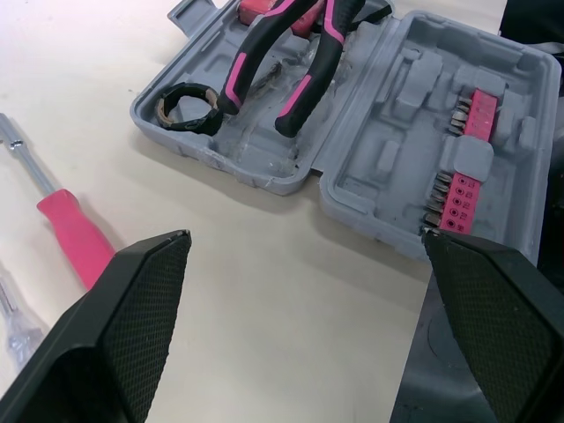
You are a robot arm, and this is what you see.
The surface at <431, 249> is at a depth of 4 in.
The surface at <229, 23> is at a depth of 11 in.
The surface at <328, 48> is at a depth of 7 in.
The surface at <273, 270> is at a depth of 8 in.
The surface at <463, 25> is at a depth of 11 in.
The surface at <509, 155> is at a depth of 9 in.
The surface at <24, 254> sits 8 in from the camera.
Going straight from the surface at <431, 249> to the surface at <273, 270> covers 5 in.
